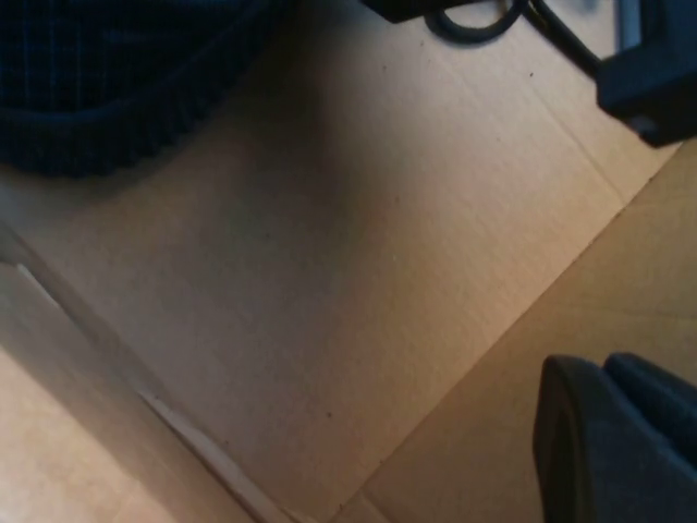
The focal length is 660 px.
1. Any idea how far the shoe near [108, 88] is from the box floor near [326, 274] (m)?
0.086
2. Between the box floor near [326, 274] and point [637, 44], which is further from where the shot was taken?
box floor near [326, 274]
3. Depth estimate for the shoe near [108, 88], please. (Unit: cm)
19.6
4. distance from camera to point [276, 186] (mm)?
214
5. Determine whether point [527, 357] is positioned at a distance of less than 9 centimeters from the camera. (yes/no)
No
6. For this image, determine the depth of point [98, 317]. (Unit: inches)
7.8
